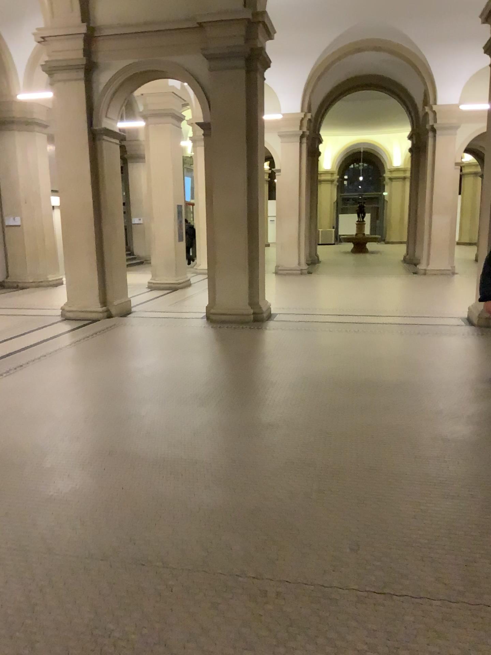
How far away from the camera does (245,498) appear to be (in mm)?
3264

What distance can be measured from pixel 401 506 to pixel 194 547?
48.0 inches

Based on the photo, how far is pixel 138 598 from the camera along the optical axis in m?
2.41

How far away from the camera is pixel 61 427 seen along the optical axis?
4406mm

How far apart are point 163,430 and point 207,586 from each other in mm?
1942

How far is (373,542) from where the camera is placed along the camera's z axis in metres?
2.80

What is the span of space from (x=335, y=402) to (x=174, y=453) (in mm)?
1660

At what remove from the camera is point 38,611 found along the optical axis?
7.63 feet

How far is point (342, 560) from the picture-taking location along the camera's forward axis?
105 inches

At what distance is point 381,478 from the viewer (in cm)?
348

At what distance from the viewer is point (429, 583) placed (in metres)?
2.49

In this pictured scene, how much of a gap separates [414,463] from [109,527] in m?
2.02

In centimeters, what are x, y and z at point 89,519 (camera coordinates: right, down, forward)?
(-87, 112, 305)

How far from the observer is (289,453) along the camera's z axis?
3.89 m

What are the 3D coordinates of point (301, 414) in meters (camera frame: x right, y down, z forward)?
(0.49, 0.80, 4.62)

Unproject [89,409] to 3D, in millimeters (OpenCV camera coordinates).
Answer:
(-1365, 784, 4793)
